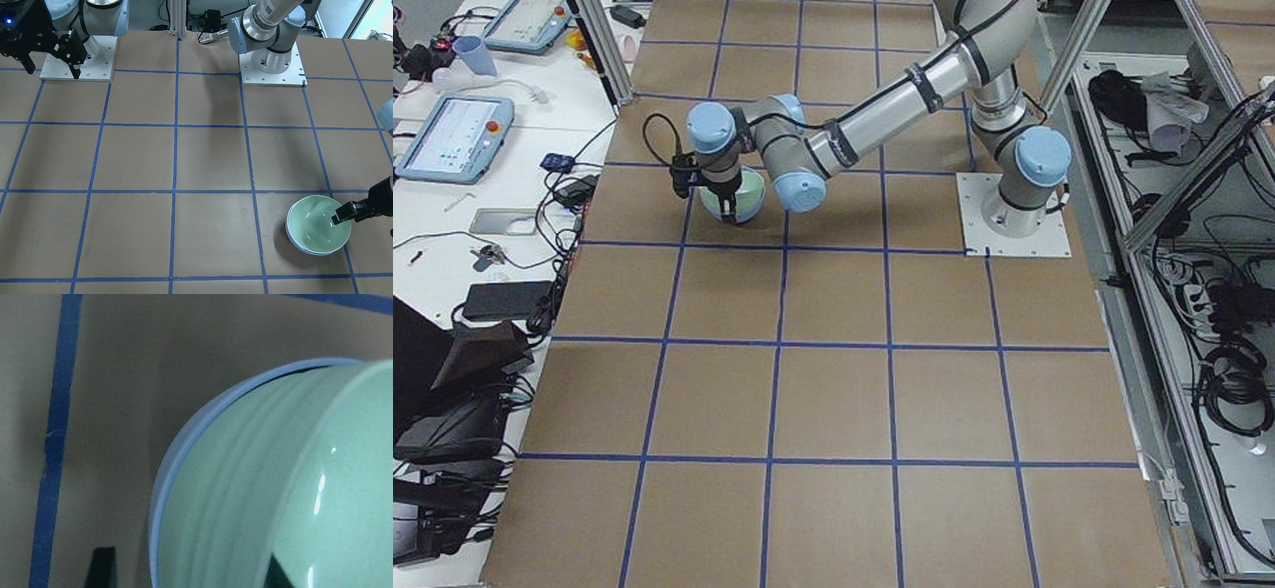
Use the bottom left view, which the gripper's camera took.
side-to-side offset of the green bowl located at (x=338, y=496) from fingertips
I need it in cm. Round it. 9 to the right
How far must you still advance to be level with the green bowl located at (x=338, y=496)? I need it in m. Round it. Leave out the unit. 0.09
